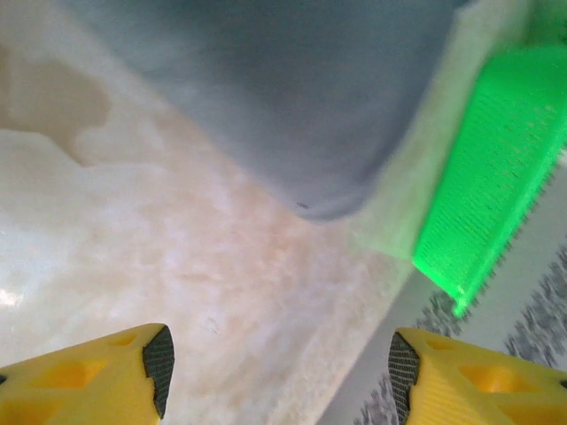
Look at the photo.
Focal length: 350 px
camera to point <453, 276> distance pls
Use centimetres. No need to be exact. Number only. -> 47
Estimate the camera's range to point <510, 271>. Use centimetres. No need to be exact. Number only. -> 62
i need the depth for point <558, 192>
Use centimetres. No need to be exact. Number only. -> 63
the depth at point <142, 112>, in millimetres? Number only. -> 127
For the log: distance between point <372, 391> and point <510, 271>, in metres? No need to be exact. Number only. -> 0.33
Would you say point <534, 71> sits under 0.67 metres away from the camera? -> Yes
